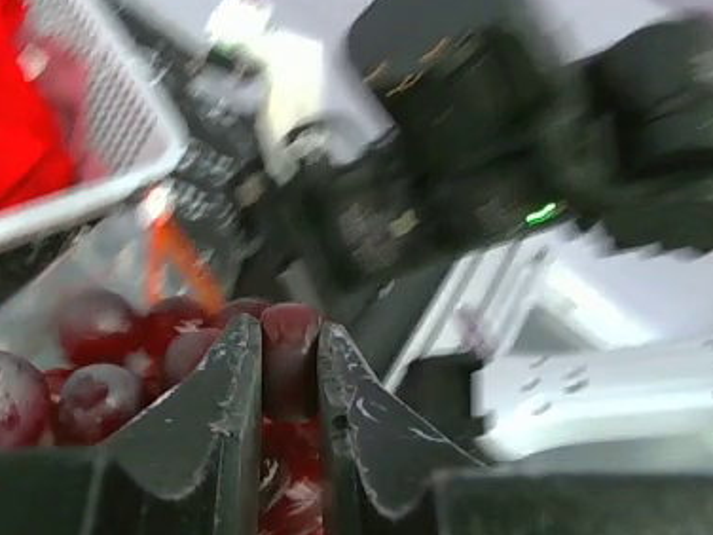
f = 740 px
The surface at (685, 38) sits 28.1 centimetres from the camera.
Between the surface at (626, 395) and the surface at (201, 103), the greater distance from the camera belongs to the surface at (201, 103).
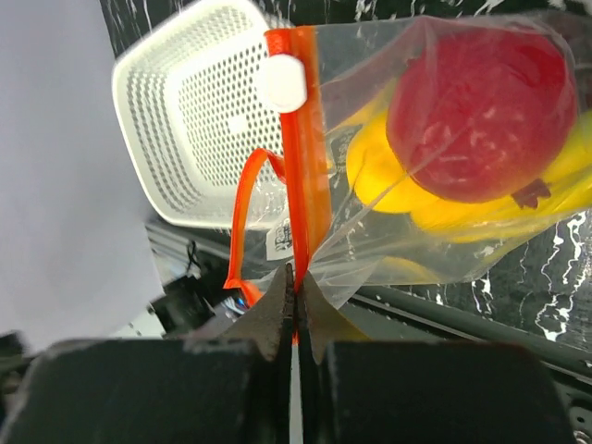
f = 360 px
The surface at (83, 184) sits 72.2 centimetres from the camera.
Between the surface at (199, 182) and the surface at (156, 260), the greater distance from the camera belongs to the surface at (156, 260).
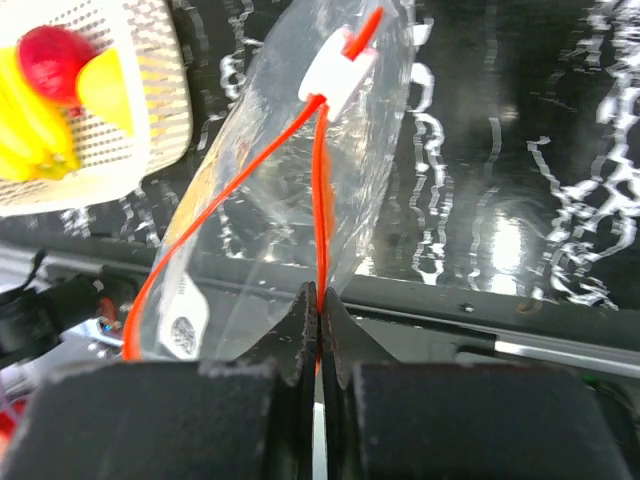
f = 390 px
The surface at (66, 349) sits 66.0 centimetres from the camera.
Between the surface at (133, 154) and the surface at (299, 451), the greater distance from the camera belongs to the surface at (133, 154).
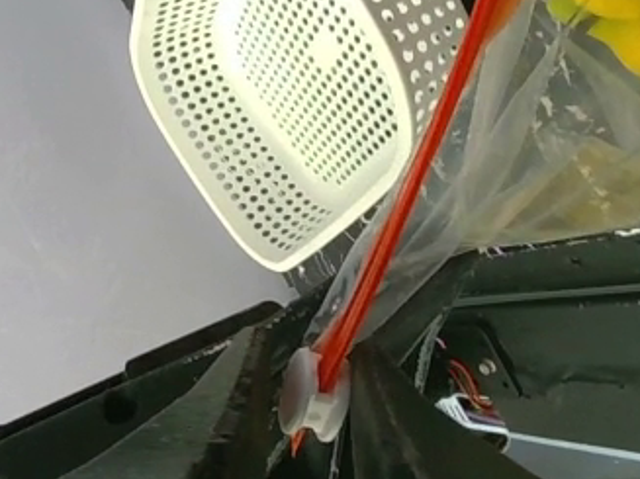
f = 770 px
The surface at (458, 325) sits 62.9 centimetres from the camera.
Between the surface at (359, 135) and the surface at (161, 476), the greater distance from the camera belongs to the surface at (359, 135).
